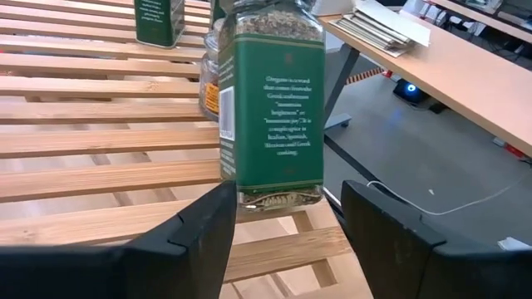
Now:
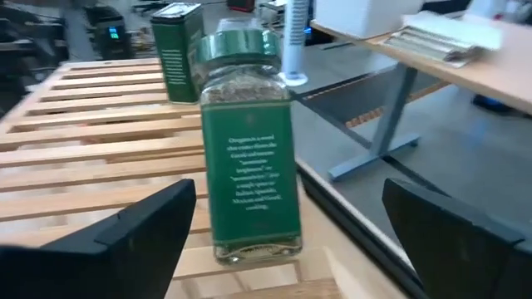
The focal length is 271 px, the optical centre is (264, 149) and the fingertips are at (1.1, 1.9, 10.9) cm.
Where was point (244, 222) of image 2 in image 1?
[274, 167]
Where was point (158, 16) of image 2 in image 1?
out of view
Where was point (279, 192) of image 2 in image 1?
[309, 139]
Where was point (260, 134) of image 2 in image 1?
[297, 77]
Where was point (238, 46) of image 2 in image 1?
out of view
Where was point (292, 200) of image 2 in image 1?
[319, 148]
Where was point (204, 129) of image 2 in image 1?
[238, 62]
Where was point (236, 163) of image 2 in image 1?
[272, 104]
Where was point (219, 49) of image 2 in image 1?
out of view
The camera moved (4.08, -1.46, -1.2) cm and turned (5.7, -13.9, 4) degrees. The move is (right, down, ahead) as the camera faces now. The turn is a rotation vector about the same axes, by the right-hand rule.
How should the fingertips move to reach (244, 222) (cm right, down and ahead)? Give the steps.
In image 1: (274, 167)
Lens distortion: small
With the camera's turn undone = (274, 167) rotated by (-5.7, 13.9, -4) degrees = (345, 193)
Shift in x = 345 - 244 = 101 px
Pixels from centre = 345 - 264 = 81 px
Depth = (focal length * move right - pixels from centre * move ahead) / shift = (271 * 4.08 - 81 * (-1.2)) / 101 = (1105.68 - (-97.2)) / 101 = 1202.88 / 101 = 11.9 cm
Right of the camera = (x - centre x) * depth / focal length = (244 - 264) * 11.9 / 271 = -0.9 cm
Down from the camera = (y - centre y) * depth / focal length = (222 - 149) * 11.9 / 271 = 3.2 cm
Offset = (right, down, depth) - fingertips = (-0.9, 3.2, 11.9) - (1.1, 1.9, 10.9) = (-2.0, 1.3, 1.0) cm
Between the fingers? maybe
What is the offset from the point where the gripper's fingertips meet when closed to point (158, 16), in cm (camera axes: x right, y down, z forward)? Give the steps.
In image 1: out of view, so can't triangulate
Depth by eye ≈ 21.7 cm
Right of the camera ≈ -8.6 cm
Down from the camera ≈ -10.8 cm
Offset = (right, down, depth) - fingertips = (-8.6, -10.8, 21.7) - (1.1, 1.9, 10.9) = (-9.7, -12.7, 10.8) cm
Between the fingers? no
